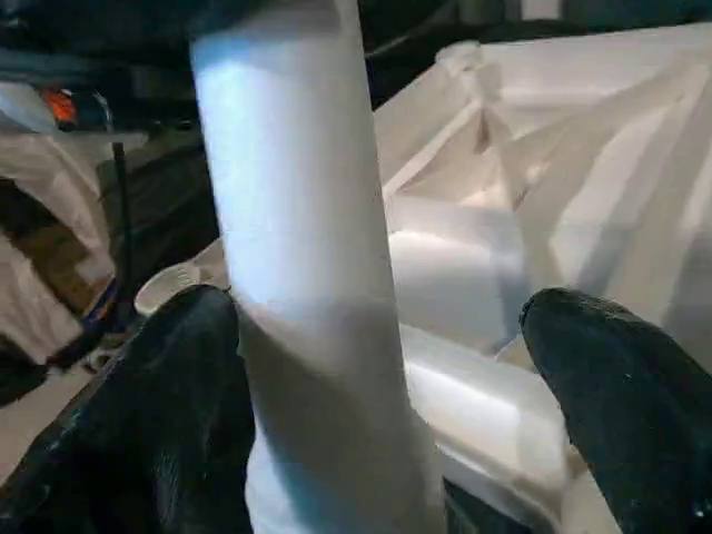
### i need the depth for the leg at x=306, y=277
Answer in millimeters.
93

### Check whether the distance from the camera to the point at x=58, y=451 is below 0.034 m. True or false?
False.

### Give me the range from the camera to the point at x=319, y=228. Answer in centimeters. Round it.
9

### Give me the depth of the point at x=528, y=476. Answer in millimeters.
183

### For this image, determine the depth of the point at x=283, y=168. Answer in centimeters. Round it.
9

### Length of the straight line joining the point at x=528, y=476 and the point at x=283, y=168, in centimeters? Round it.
17

